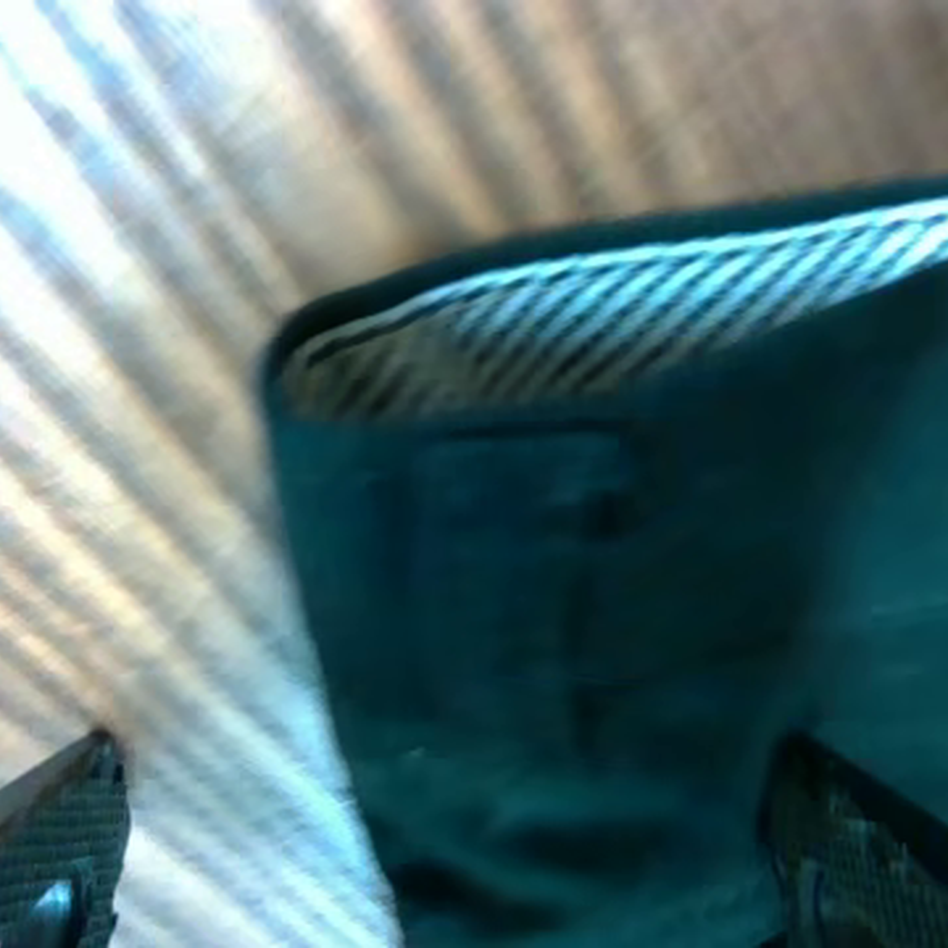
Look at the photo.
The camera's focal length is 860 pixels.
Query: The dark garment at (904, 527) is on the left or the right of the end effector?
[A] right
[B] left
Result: [A] right
